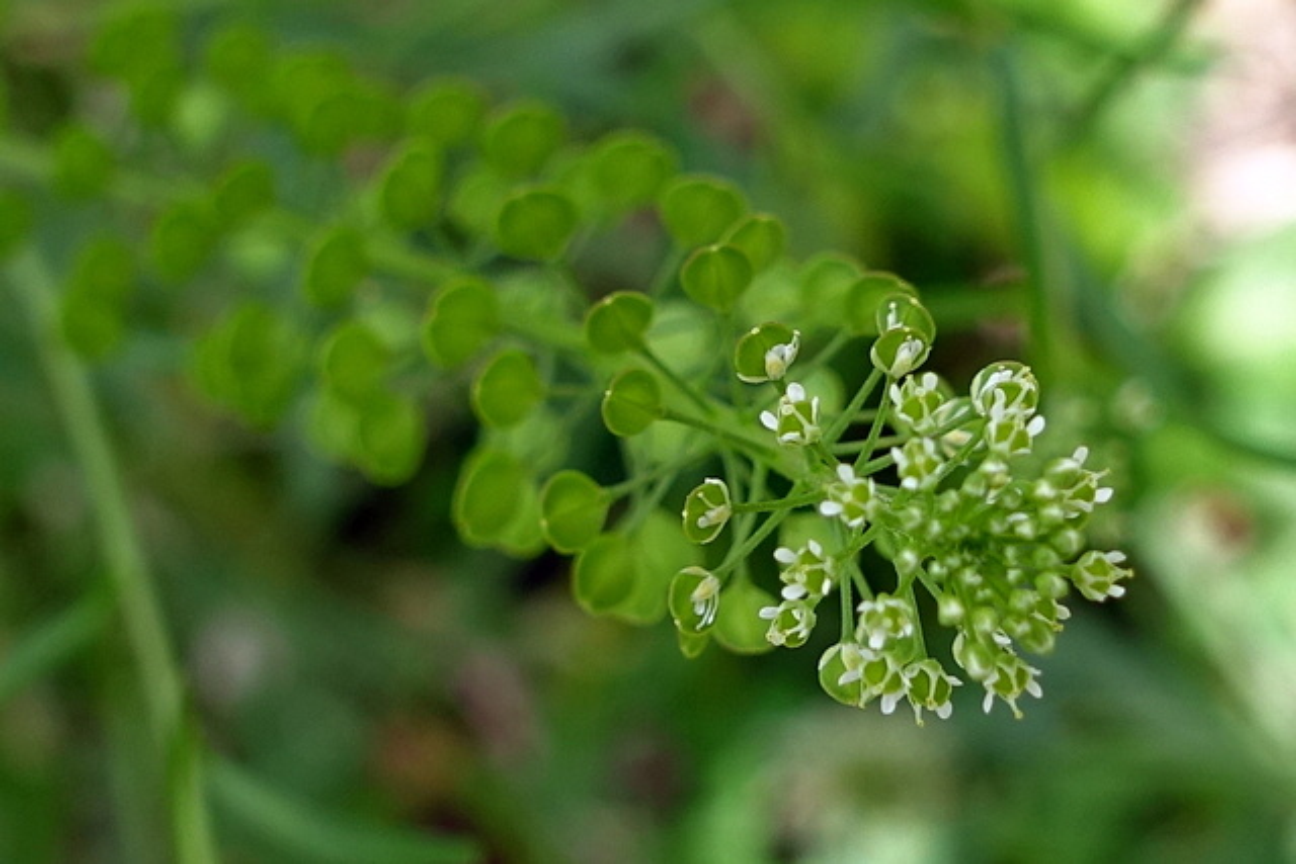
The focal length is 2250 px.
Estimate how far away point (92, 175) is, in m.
0.092
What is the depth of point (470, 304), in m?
0.078
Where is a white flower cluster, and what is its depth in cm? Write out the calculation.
Location: (928, 525)
Edge pixels: (766, 326), (1037, 695)
Size in the image = √((1037 − 766)² + (695 − 326)²) = 458 px
True size ≈ 1.3 cm
Distance from the camera = focal length × true size ÷ size in the image = 2250 × 1.3 ÷ 458 = 6.4 cm
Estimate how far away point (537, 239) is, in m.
0.078
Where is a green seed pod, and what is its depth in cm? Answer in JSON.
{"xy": [489, 496], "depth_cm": 7.5}
